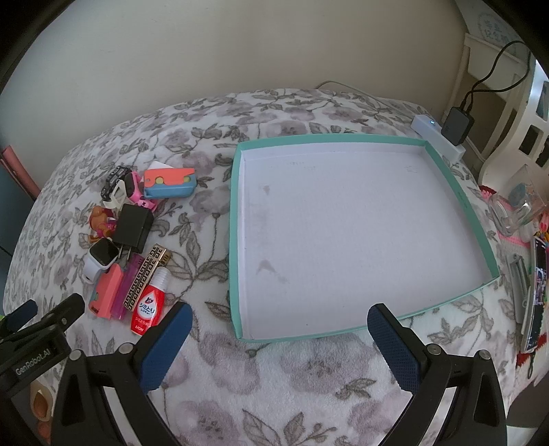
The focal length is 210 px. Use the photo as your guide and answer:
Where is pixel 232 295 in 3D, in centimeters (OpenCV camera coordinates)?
(-3.6, 4.2, 15.9)

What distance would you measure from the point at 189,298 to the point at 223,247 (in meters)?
0.064

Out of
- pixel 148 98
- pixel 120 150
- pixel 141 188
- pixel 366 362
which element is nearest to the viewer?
pixel 366 362

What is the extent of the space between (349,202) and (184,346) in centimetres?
22.9

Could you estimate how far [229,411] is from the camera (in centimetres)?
13.7

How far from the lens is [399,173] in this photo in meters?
0.246

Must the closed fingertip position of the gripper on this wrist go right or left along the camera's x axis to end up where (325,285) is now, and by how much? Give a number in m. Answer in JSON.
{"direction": "right", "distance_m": 0.041}

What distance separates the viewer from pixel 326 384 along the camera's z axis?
0.479 ft

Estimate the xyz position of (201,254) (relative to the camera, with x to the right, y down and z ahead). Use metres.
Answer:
(-0.082, 0.014, 0.214)

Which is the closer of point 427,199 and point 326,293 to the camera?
point 326,293

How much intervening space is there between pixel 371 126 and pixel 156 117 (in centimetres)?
49.5

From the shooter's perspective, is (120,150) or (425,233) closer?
(425,233)

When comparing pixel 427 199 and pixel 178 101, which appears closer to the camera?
pixel 427 199

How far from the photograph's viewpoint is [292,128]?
0.300m

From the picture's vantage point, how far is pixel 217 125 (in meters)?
0.332

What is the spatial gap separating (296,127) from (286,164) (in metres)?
0.093

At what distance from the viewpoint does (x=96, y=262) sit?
17.1 cm

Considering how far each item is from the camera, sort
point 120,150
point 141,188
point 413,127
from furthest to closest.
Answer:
point 120,150 > point 413,127 > point 141,188

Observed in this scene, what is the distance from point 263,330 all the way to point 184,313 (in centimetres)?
9.3

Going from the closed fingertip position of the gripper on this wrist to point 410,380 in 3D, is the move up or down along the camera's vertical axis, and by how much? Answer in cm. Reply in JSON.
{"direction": "down", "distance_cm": 1.7}

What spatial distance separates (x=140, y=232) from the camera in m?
0.208

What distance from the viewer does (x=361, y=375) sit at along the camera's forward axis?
0.479 ft

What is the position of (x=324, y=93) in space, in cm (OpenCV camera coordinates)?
(10.2, -32.6, 37.4)

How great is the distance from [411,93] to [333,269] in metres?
0.537

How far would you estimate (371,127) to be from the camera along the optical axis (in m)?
0.302

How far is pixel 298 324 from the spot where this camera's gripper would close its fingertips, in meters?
0.058

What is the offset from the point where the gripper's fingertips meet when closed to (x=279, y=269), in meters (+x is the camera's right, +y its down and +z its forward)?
(0.000, -0.011, 0.067)
